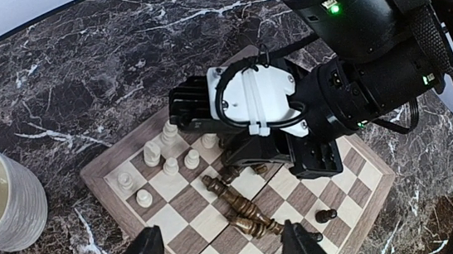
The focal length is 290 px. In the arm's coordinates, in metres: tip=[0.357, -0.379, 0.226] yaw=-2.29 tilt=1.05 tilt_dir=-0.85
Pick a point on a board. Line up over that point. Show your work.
Board: at (207, 252)
Where the gripper would land: (180, 253)
Error right in the picture ≈ 0.026 m
Error up in the picture ≈ 0.002 m
Picture right, in the arm's axes = (cos(yaw), sin(yaw)) = (cos(-2.29), sin(-2.29)) = (-0.659, -0.752)
Picture up, in the arm's axes = (-sin(yaw), cos(yaw)) = (0.752, -0.659)
Move = error right · picture right + error up · picture up = 0.026 · (-0.659, -0.752) + 0.002 · (0.752, -0.659) = (-0.016, -0.021) m
Goal = tip + move = (0.357, -0.379) + (-0.016, -0.021) = (0.341, -0.400) m
Length of the move = √((-0.016)² + (-0.021)²) = 0.026 m
Already lined up (within 0.02 m)? 0.026 ≥ 0.02, so no
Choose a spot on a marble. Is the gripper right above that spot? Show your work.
Marble: at (61, 88)
Where the gripper would land: (180, 253)
Error right in the picture ≈ -0.166 m
Error up in the picture ≈ 0.186 m
Picture right, in the arm's axes = (cos(yaw), sin(yaw)) = (cos(-2.29), sin(-2.29)) = (-0.659, -0.752)
Picture up, in the arm's axes = (-sin(yaw), cos(yaw)) = (0.752, -0.659)
Move = error right · picture right + error up · picture up = -0.166 · (-0.659, -0.752) + 0.186 · (0.752, -0.659) = (0.249, 0.002) m
Goal = tip + move = (0.357, -0.379) + (0.249, 0.002) = (0.606, -0.377) m
Length of the move = √(0.249² + 0.002²) = 0.249 m
Lined up (within 0.02 m)? 0.249 ≥ 0.02, so no
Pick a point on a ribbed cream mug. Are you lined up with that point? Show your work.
Ribbed cream mug: at (2, 225)
Where the gripper would land: (180, 253)
Error right in the picture ≈ -0.156 m
Error up in the picture ≈ -0.002 m
Picture right, in the arm's axes = (cos(yaw), sin(yaw)) = (cos(-2.29), sin(-2.29)) = (-0.659, -0.752)
Picture up, in the arm's axes = (-sin(yaw), cos(yaw)) = (0.752, -0.659)
Move = error right · picture right + error up · picture up = -0.156 · (-0.659, -0.752) + (-0.002) · (0.752, -0.659) = (0.101, 0.119) m
Goal = tip + move = (0.357, -0.379) + (0.101, 0.119) = (0.458, -0.260) m
Length of the move = √(0.101² + 0.119²) = 0.156 m
Lined up (within 0.02 m)? 0.156 ≥ 0.02, so no
